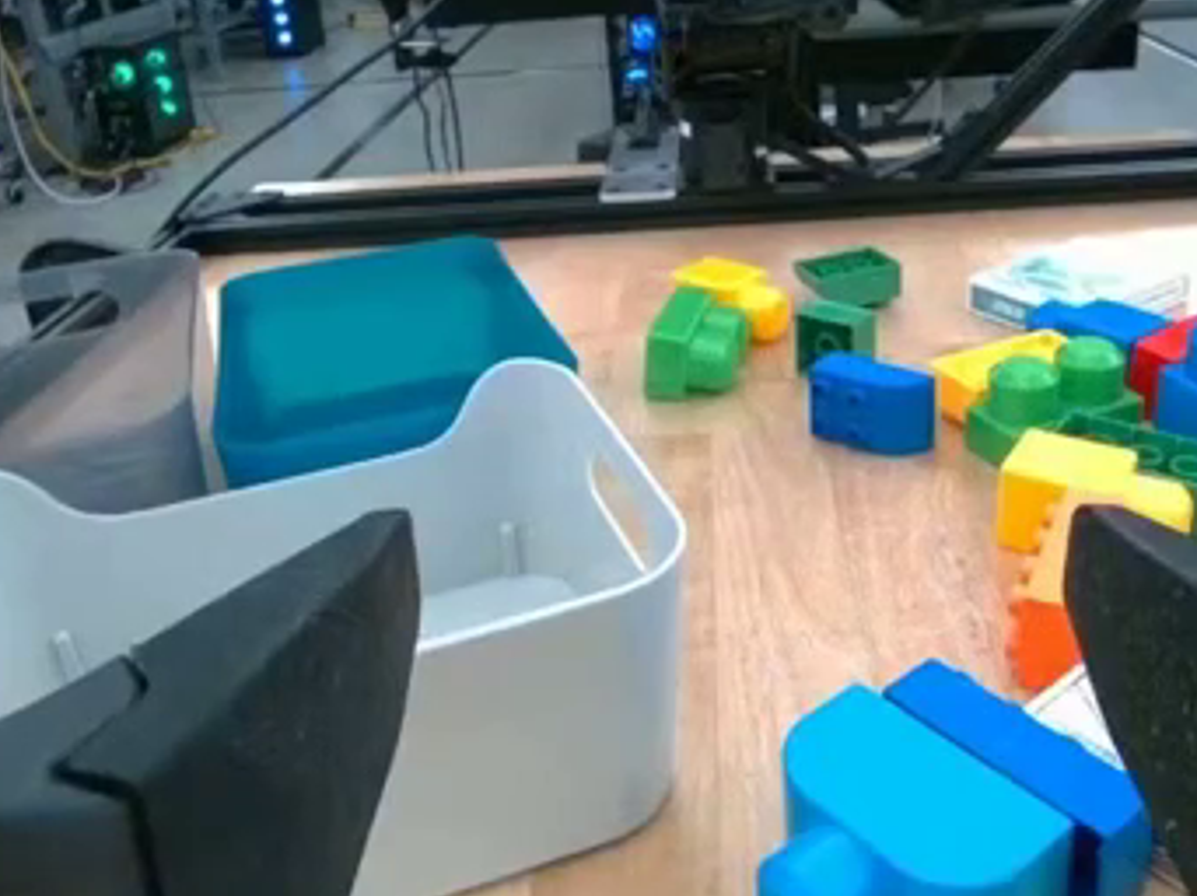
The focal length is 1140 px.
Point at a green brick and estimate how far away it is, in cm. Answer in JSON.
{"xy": [701, 334], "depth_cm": 52.6}
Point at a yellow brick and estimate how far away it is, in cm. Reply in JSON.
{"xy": [964, 369], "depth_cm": 47.0}
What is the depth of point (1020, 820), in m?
0.248
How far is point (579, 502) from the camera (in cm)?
35.7
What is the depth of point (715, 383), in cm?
51.5
